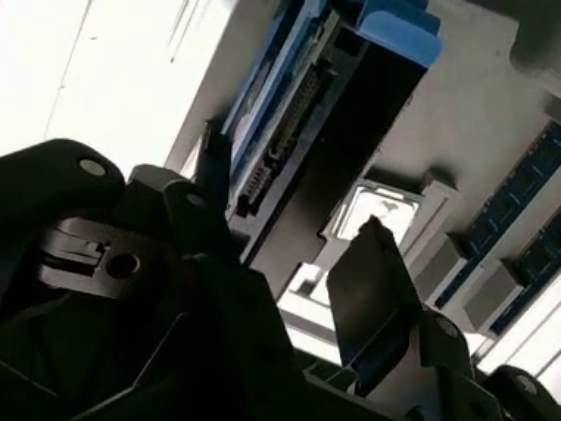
How far is the surface at (458, 271) from me, looking through this camera in millimetres? Just the number.
299
What's the distance between the surface at (327, 44) and the surface at (249, 405) in millimetres? Just the number.
81
How far does the surface at (96, 284) lie from the point of view of this shot in millimetres? Just the number.
108
Which is nearer in depth, the surface at (249, 405) or the surface at (327, 44)?
surface at (249, 405)
Looking at this photo, what's the depth of the surface at (529, 367) in millimetres? Just the number.
367
Identify whichever of the surface at (90, 259) and the surface at (264, 3) lies farther from the camera.
surface at (264, 3)
